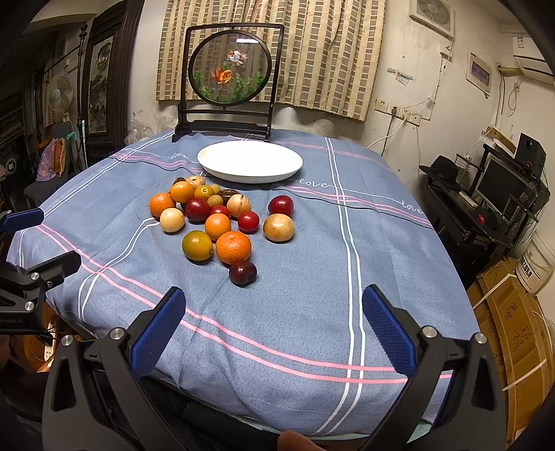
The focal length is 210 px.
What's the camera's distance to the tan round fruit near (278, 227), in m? 0.299 metres.
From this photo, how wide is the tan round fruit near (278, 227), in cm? 4.5 centimetres.
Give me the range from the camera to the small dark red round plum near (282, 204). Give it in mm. 337 millimetres.
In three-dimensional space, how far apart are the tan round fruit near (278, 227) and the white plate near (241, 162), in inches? 11.7 inches.
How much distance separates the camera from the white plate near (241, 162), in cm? 52.8 centimetres.
